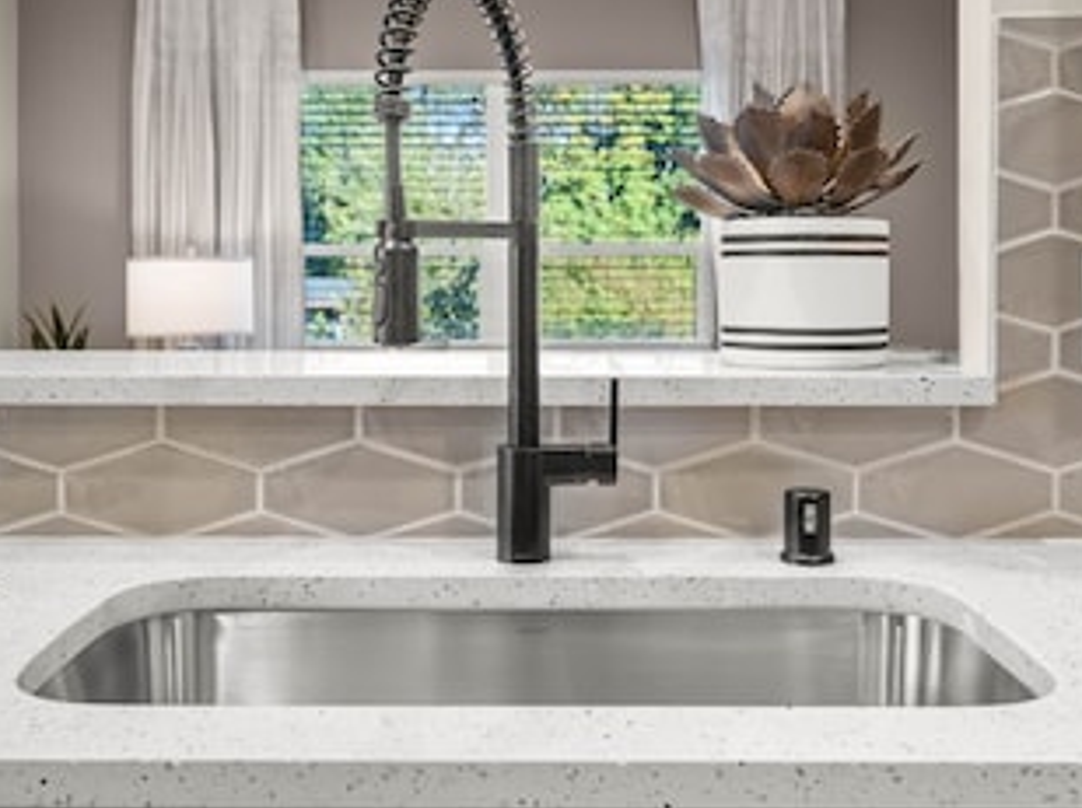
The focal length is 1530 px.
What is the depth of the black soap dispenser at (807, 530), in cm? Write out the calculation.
Edge pixels: (807, 486), (807, 566)
True size ~ 6.6 cm
Apparent size = 566 - 486 = 80 px
Distance = focal length * true size / apparent size = 1530 * 6.6 / 80 = 126.2 cm
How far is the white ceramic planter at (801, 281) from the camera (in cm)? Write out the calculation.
Edge pixels: (714, 289), (891, 289)
True size ~ 16.0 cm
Apparent size = 891 - 714 = 177 px
Distance = focal length * true size / apparent size = 1530 * 16.0 / 177 = 138.3 cm
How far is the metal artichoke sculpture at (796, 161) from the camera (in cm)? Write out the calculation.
Edge pixels: (671, 157), (912, 147)
True size ~ 21.8 cm
Apparent size = sqrt((912 - 671)**2 + (157 - 147)**2) = 241 px
Distance = focal length * true size / apparent size = 1530 * 21.8 / 241 = 138.4 cm
